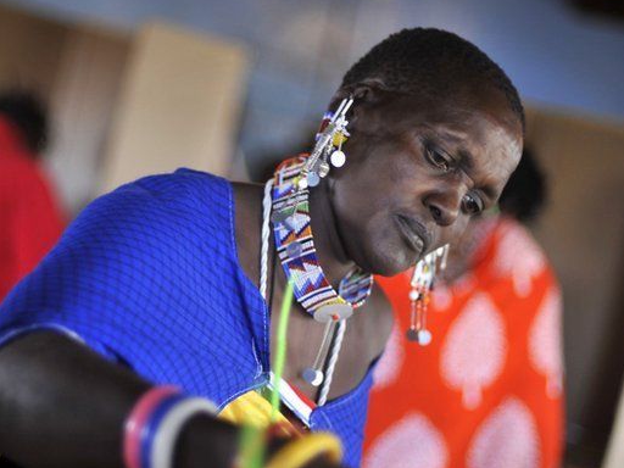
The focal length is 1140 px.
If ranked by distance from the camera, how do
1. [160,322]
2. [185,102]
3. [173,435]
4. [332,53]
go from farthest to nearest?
[332,53], [185,102], [160,322], [173,435]

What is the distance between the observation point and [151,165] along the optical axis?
3910mm

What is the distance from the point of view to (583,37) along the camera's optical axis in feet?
27.3

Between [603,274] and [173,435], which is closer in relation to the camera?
[173,435]

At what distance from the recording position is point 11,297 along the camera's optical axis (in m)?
1.01

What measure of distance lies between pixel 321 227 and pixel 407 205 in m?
0.12

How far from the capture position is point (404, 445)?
270 cm

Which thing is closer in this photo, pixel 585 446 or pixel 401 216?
pixel 401 216

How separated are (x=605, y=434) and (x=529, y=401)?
4.63 ft

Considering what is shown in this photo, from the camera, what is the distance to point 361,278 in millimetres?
1343

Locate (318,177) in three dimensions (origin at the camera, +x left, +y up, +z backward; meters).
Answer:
(-0.01, 0.06, -1.29)

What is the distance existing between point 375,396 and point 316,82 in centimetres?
523

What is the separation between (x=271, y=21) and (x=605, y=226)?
3.85 m

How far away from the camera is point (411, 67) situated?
126 centimetres

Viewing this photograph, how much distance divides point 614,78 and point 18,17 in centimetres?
488

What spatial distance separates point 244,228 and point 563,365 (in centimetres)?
314

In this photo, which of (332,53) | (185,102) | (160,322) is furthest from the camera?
(332,53)

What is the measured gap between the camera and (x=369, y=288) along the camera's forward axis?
1.36 metres

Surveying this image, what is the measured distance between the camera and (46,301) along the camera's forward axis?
98 cm

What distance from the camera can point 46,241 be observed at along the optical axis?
10.9 ft

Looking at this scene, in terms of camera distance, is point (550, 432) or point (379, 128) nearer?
point (379, 128)

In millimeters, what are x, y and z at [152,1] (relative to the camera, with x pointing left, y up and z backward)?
(1021, 1490, -7331)

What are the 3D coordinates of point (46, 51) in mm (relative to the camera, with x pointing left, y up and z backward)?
(1175, 809, -5036)
